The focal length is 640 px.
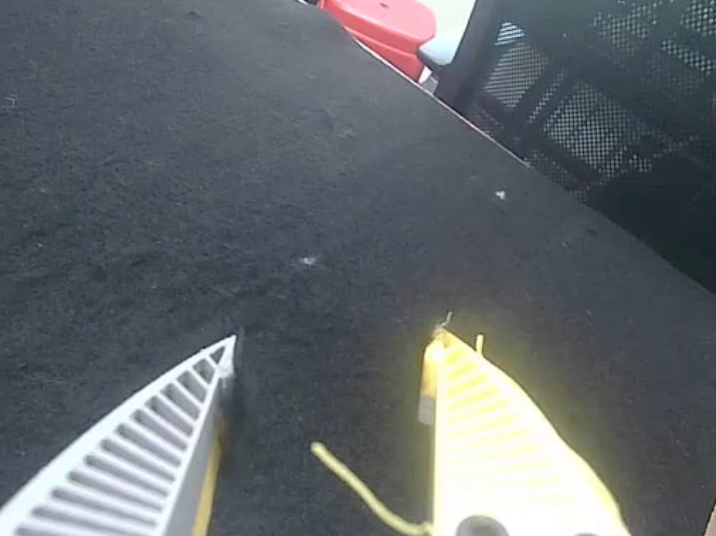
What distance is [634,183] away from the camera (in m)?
0.570

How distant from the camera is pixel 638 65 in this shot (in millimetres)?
516

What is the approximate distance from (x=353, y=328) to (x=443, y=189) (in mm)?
128

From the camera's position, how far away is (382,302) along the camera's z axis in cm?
29.4

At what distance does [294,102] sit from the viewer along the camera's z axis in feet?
1.212

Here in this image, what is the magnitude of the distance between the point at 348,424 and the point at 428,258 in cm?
11.0

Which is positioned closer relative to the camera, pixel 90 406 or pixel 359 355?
pixel 90 406

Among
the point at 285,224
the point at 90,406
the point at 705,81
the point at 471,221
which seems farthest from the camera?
the point at 705,81

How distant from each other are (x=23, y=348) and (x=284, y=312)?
0.099 m

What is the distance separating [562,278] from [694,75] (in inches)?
9.87

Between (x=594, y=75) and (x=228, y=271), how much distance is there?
397 millimetres

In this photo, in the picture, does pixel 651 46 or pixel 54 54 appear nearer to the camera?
pixel 54 54

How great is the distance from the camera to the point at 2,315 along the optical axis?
0.214 meters

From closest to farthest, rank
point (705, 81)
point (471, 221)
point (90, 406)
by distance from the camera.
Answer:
point (90, 406) < point (471, 221) < point (705, 81)

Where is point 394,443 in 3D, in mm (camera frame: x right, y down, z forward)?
(14, 66, 249)

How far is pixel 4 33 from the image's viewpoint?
0.308 meters

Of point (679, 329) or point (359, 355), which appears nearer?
point (359, 355)

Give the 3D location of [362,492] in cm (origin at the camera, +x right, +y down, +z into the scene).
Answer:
(0.1, 7.8, 23.0)

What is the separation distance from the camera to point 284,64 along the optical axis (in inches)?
15.45

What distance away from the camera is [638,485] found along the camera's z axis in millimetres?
288

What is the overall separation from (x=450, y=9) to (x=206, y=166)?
1.351 meters

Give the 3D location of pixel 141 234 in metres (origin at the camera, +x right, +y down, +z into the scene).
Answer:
(-0.090, -0.014, 0.262)

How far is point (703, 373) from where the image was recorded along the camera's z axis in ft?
1.179
